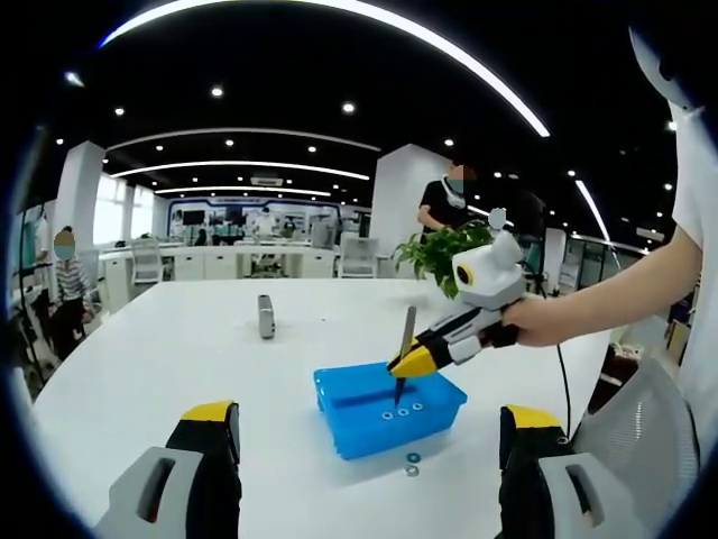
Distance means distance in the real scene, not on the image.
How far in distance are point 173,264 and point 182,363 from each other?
2.586m

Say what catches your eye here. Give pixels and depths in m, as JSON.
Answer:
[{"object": "container", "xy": [349, 431], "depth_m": 0.195}, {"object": "plant", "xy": [449, 246], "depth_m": 0.709}]

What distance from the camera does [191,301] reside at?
599 mm

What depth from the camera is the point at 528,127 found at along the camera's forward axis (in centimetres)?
188.5

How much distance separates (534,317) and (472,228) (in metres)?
0.602

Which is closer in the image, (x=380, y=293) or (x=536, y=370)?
(x=536, y=370)

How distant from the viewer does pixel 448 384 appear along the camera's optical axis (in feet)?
0.944

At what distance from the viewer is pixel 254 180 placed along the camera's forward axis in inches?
177.77

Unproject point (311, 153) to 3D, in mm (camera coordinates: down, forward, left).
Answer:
(-2816, 4068, 1236)

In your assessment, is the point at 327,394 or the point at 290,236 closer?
the point at 327,394

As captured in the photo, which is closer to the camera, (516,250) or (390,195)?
(516,250)

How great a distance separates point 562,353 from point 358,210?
5.142 metres

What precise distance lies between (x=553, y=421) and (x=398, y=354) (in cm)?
20.1

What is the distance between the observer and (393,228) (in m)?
3.345

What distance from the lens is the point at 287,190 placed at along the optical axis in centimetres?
475.8

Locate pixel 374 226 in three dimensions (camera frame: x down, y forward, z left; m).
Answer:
(-1.109, 3.851, -0.029)

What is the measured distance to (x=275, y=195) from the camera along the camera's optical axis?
473.5 centimetres

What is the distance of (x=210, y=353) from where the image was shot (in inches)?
14.21
